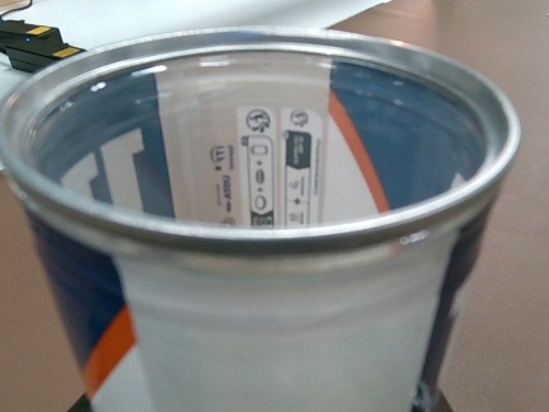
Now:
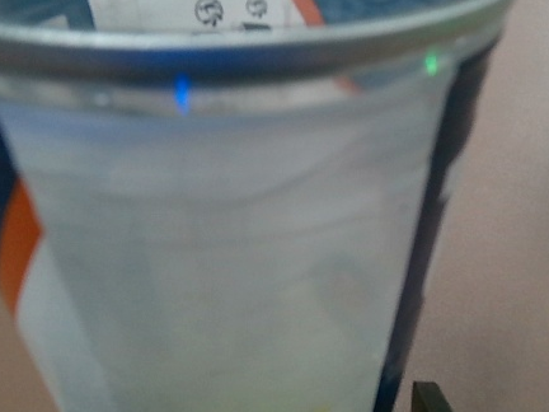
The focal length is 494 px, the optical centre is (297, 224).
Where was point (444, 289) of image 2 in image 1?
[469, 341]
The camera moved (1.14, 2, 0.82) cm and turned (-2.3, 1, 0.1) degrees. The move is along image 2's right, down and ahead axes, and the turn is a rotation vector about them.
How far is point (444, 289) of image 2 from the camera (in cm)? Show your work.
Match in image 1: (469, 341)
Lens distortion: small
Without the rotation = (469, 341) rotated by (2.3, -1, -0.1) degrees = (458, 319)
Parallax in y = 319 − 289 = 30 px
Pixels from centre = 319 − 224 = 95 px
Depth = (focal length × move down − pixels from centre × move ahead) / parallax = (494 × 2 − 95 × 0.82) / 30 = (988 − 77.9) / 30 = 910.1 / 30 = 30.3 cm
